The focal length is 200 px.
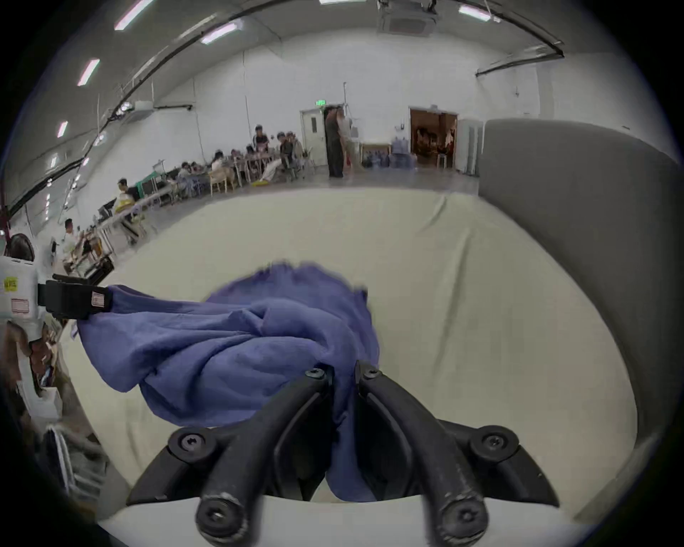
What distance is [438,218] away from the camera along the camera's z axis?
71.0 centimetres

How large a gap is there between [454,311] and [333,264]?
29.5cm

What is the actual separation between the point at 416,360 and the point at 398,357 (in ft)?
0.095

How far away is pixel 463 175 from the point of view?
16.229 feet

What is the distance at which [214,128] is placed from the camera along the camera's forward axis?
17.981 feet

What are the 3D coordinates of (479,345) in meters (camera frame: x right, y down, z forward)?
(0.228, 0.120, 0.273)

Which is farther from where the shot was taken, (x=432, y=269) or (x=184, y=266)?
(x=184, y=266)

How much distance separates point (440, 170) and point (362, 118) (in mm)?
3004

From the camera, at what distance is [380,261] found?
0.495m

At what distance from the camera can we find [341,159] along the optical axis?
12.330ft

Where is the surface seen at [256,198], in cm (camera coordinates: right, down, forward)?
(-56.2, -49.3, 120.3)

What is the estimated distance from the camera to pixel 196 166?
540.0cm

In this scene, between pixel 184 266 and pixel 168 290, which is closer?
pixel 168 290

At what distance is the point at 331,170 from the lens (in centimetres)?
390.0

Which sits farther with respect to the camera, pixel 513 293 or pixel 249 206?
pixel 249 206

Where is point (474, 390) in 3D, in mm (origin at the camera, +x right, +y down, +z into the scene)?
(188, 165, 215)

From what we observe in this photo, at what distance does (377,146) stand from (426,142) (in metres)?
1.973

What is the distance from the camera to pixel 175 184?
464.6 cm

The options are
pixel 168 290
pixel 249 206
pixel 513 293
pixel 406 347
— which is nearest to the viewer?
pixel 406 347

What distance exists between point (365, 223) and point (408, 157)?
18.808 ft

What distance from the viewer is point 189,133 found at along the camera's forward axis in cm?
547.6

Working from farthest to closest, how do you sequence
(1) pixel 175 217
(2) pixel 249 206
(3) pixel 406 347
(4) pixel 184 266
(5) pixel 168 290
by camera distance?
(1) pixel 175 217 > (2) pixel 249 206 > (4) pixel 184 266 > (5) pixel 168 290 > (3) pixel 406 347

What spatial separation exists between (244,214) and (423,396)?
1.036 meters
